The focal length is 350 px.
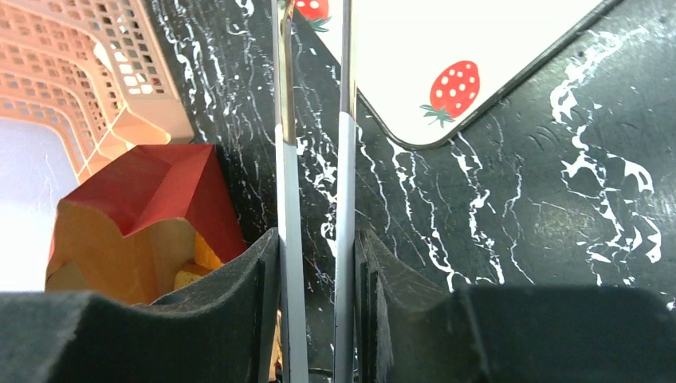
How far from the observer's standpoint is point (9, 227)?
0.669m

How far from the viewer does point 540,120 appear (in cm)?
27.9

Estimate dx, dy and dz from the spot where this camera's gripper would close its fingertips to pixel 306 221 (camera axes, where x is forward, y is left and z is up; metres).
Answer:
(0.317, 0.035, -0.018)

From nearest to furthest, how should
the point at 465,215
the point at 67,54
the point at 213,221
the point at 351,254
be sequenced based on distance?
the point at 351,254 < the point at 465,215 < the point at 213,221 < the point at 67,54

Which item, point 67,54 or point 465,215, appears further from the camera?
point 67,54

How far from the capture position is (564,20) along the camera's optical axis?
25.0 cm

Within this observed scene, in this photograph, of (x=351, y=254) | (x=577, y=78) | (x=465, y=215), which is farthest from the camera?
(x=465, y=215)

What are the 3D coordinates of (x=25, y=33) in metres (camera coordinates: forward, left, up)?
(0.515, 0.470, 0.243)

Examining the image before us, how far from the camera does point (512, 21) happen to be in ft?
0.887

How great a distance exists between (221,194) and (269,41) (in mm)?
215

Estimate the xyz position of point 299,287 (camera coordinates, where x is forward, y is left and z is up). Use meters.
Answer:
(0.130, 0.015, -0.035)

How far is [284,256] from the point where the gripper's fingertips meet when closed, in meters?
0.024

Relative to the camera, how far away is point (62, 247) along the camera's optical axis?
29.9cm

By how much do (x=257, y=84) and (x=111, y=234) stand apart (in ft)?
0.827

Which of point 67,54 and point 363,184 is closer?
point 363,184

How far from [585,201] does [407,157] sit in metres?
0.157

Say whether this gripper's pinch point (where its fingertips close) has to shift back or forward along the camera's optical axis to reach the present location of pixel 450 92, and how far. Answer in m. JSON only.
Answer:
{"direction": "forward", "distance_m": 0.162}

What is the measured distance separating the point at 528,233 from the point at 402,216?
122 mm

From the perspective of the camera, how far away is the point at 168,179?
445mm

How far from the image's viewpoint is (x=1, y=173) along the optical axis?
2.223ft

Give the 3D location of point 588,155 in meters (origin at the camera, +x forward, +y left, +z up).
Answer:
(0.264, -0.193, 0.031)

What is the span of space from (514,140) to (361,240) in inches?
8.95

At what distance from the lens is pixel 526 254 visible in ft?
1.010

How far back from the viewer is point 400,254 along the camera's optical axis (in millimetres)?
389

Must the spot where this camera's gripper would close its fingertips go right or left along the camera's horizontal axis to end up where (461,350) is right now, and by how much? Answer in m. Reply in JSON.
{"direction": "right", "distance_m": 0.023}

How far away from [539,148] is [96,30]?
61.6cm

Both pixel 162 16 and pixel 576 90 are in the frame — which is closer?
pixel 576 90
